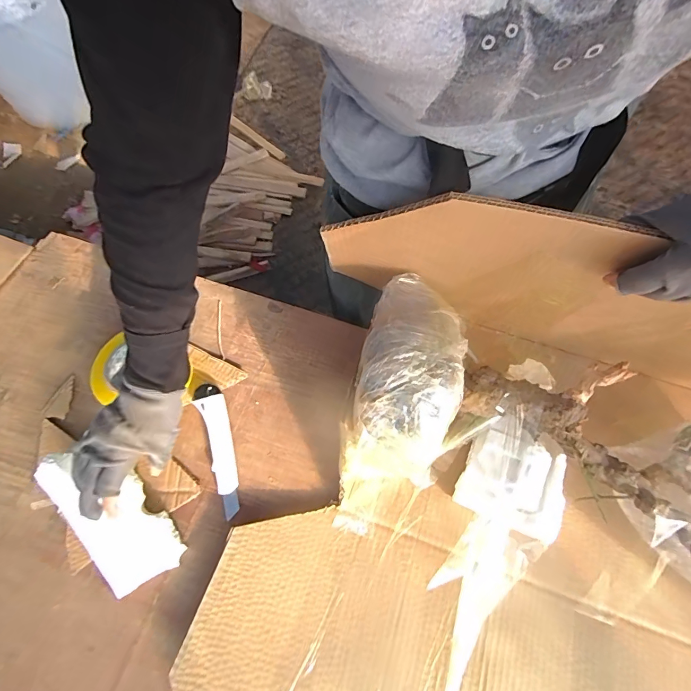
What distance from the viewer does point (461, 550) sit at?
1.488 feet

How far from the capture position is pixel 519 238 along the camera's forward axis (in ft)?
1.135

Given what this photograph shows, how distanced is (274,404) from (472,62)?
465 mm

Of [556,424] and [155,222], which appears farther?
[556,424]

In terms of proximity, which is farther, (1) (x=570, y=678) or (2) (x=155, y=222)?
(1) (x=570, y=678)

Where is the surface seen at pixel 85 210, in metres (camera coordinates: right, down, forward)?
(-0.990, -0.515, 1.460)

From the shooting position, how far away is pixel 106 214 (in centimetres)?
31.2

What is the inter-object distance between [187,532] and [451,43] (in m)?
0.549

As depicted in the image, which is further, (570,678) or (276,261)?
(276,261)

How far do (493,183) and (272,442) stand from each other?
1.356 ft

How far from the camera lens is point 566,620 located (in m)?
0.461

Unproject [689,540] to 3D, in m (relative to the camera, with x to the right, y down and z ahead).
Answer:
(0.358, 0.203, 0.399)

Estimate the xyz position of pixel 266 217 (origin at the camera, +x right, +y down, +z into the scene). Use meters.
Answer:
(-0.305, -0.494, 1.481)

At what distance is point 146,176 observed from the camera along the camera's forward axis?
290mm

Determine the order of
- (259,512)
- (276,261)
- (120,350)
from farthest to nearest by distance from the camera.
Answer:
1. (276,261)
2. (120,350)
3. (259,512)

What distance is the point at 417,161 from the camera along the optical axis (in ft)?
1.108

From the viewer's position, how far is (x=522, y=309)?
51.2 cm

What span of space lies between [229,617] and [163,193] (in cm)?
44.2

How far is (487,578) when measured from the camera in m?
0.441

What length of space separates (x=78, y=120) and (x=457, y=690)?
2.530 meters

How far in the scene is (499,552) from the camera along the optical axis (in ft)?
1.439

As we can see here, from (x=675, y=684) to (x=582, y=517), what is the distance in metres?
0.185

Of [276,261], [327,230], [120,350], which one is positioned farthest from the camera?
[276,261]
